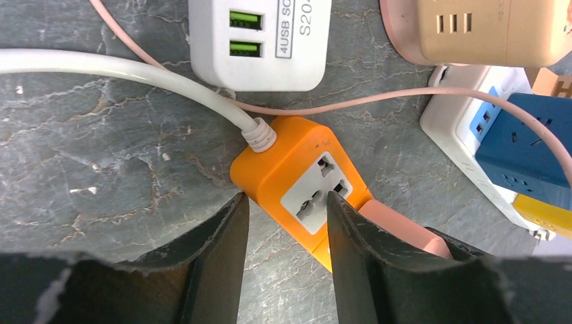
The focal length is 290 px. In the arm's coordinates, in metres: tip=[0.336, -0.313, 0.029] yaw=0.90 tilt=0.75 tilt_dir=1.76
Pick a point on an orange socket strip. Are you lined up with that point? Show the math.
Orange socket strip: pixel (267, 171)
Spot straight below the gripper: (286, 199)
Gap right in the image ≈ -0.014 m
Gap up in the image ≈ 0.021 m
Image right, in the arm's axes = (cos(yaw), sin(yaw)) = (cos(0.90), sin(0.90)) = (0.622, 0.783)
Image up, in the arm's axes = (-sin(yaw), cos(yaw)) = (-0.783, 0.622)
Move = gap right · image right + gap up · image up = -0.014 · (0.622, 0.783) + 0.021 · (-0.783, 0.622) = (-0.025, 0.002) m
Target = tip + move = (0.336, -0.313) + (-0.025, 0.002) = (0.311, -0.311) m
Distance to move = √((-0.025)² + 0.002²) = 0.025 m
Lined up (within 0.02 m)? 0.025 ≥ 0.02, so no
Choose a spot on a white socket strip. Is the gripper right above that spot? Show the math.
White socket strip: pixel (451, 111)
Spot straight below the gripper: (286, 199)
Gap right in the image ≈ 0.130 m
Gap up in the image ≈ 0.034 m
Image right, in the arm's axes = (cos(yaw), sin(yaw)) = (cos(0.90), sin(0.90)) = (0.622, 0.783)
Image up, in the arm's axes = (-sin(yaw), cos(yaw)) = (-0.783, 0.622)
Move = gap right · image right + gap up · image up = 0.130 · (0.622, 0.783) + 0.034 · (-0.783, 0.622) = (0.054, 0.123) m
Target = tip + move = (0.336, -0.313) + (0.054, 0.123) = (0.390, -0.190) m
Distance to move = √(0.054² + 0.123²) = 0.134 m
Lined up (within 0.02 m)? 0.134 ≥ 0.02, so no
